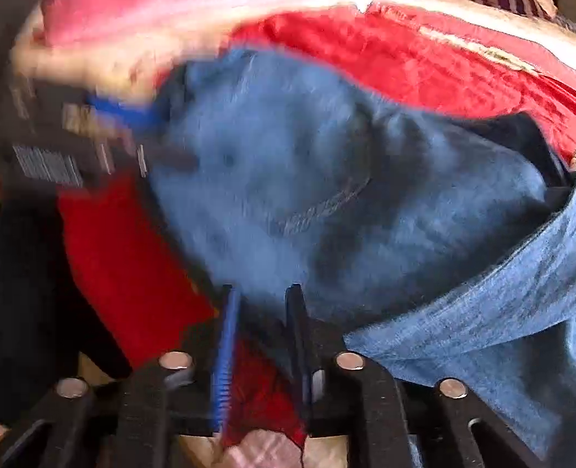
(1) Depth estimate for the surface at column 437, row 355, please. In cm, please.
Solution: 12.9 cm from the camera.
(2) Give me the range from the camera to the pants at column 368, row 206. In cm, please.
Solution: It's about 17.1 cm away.
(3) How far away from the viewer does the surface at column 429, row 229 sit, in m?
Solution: Looks like 0.154 m.
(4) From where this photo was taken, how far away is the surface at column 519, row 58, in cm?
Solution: Maybe 41.5 cm.
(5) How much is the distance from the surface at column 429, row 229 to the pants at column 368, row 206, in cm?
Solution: About 3.4 cm.
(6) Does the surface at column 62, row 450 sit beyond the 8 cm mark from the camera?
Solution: No.
